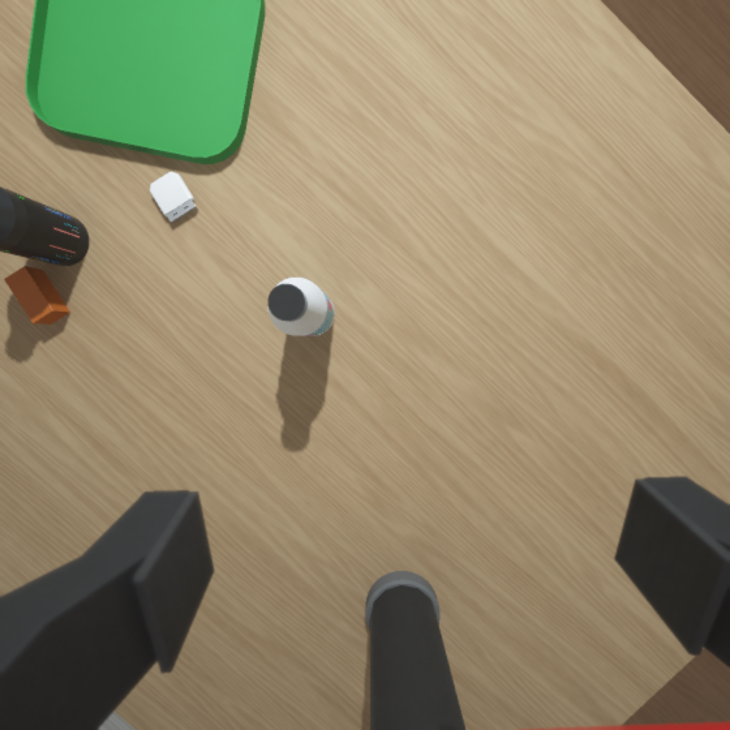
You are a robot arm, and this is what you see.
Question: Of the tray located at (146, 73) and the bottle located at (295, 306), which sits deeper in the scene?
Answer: tray

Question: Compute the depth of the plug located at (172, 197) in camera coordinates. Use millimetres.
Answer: 424

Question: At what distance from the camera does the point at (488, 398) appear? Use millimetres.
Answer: 449

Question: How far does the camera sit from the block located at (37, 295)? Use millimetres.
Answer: 418

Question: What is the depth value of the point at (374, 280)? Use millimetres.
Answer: 440

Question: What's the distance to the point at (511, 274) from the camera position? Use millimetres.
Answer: 438

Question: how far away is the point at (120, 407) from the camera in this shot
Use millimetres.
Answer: 452

